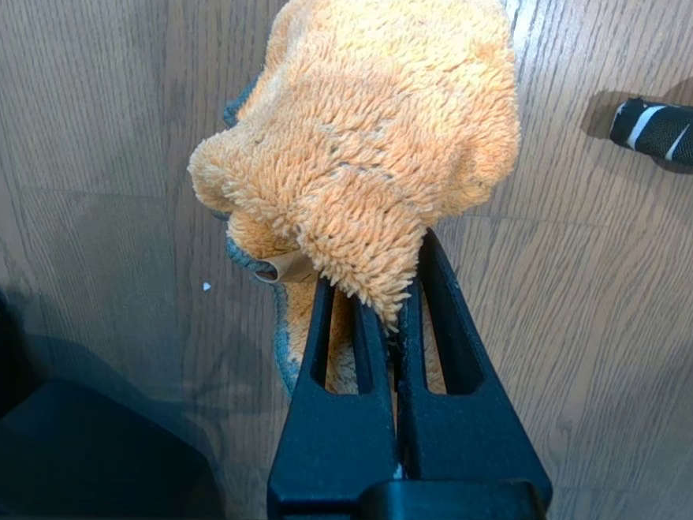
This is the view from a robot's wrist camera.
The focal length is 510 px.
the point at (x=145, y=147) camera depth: 15.7 inches
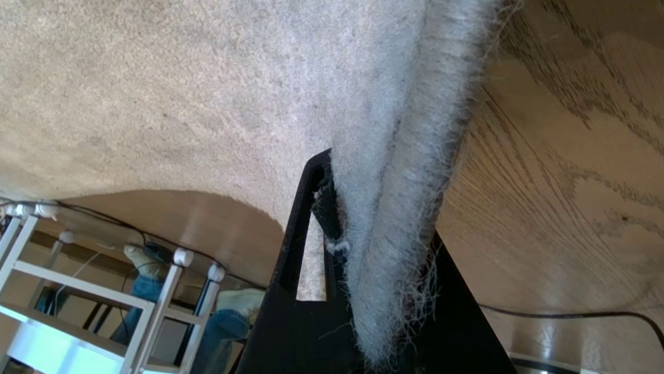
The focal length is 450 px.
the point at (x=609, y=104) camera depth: 9.7 inches
